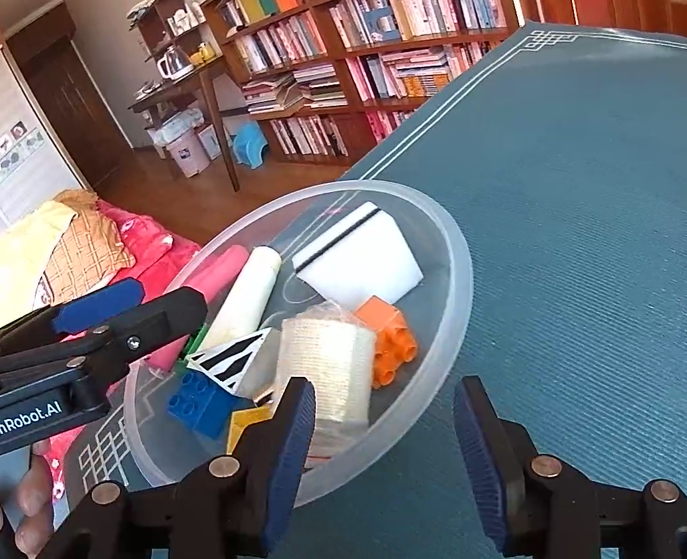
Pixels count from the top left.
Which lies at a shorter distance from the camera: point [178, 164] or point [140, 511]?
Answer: point [140, 511]
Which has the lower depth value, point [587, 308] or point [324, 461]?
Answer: point [324, 461]
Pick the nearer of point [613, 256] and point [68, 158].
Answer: point [613, 256]
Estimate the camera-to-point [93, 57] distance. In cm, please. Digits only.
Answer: 370
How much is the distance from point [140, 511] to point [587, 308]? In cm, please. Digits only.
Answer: 20
